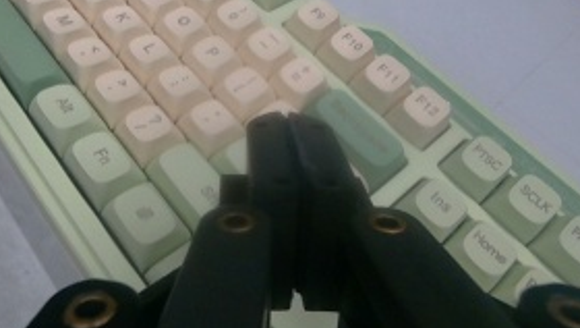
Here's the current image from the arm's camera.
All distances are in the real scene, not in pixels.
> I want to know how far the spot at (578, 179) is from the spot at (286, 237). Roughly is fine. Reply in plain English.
The distance is about 197 mm.
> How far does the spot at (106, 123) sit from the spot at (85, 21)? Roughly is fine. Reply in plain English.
Straight line: 48 mm.
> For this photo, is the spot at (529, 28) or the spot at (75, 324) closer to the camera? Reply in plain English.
That's the spot at (75, 324).
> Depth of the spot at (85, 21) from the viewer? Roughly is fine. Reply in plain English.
Its depth is about 164 mm.
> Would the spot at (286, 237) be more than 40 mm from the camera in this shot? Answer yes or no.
yes
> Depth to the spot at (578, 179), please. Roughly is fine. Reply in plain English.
Close to 224 mm.
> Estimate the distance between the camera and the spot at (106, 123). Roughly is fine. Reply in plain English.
About 146 mm from the camera.
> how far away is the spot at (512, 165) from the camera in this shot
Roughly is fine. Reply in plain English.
165 mm.
